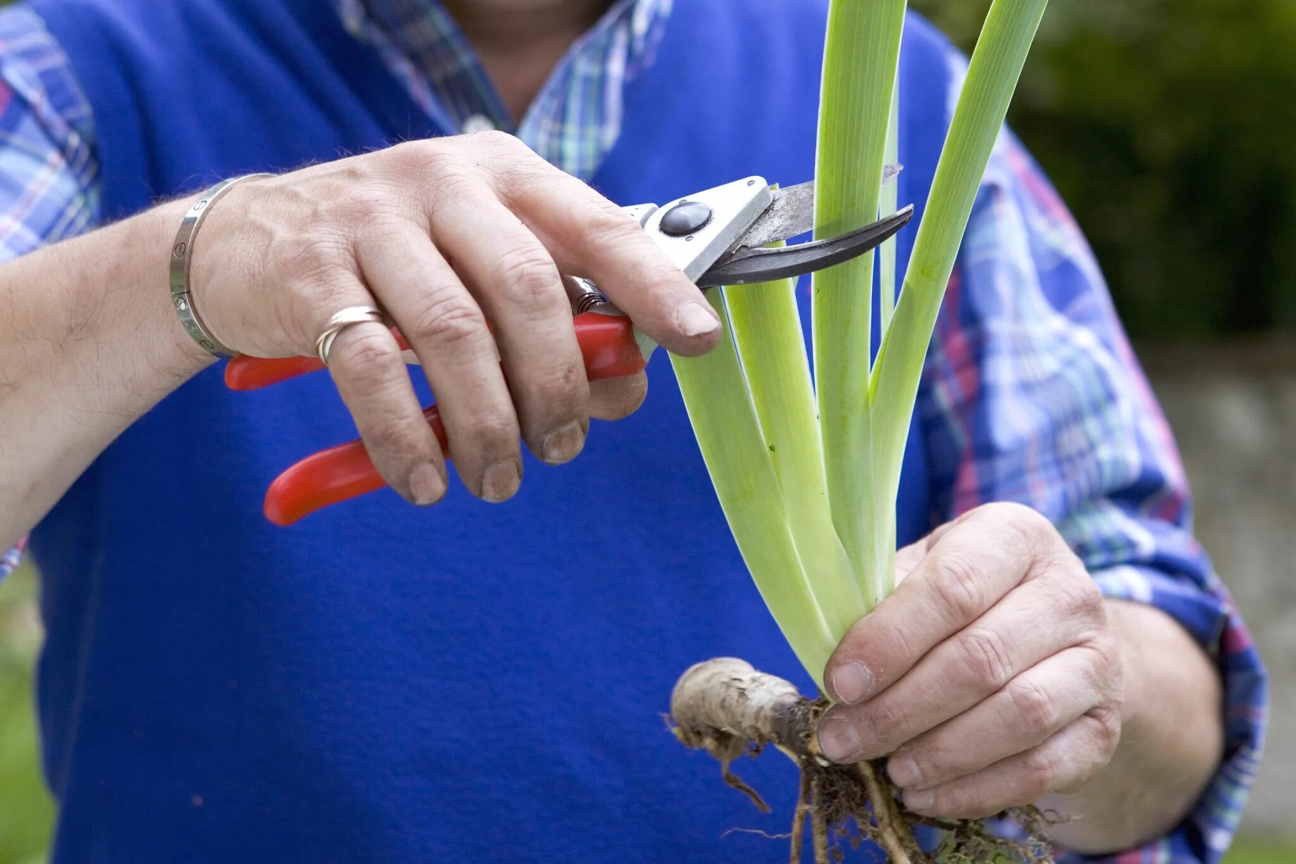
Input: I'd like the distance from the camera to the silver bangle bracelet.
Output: About 21.7 inches.
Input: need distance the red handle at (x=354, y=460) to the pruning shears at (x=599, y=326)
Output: Just about 3.2 inches.
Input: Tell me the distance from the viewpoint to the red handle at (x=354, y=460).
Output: 20.6 inches from the camera.
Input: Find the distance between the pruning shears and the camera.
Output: About 20.8 inches.
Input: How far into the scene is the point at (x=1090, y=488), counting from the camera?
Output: Estimated at 31.3 inches.
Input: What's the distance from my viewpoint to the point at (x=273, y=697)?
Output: Approximately 29.1 inches.
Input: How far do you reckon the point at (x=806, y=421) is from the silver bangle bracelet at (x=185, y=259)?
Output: 8.4 inches
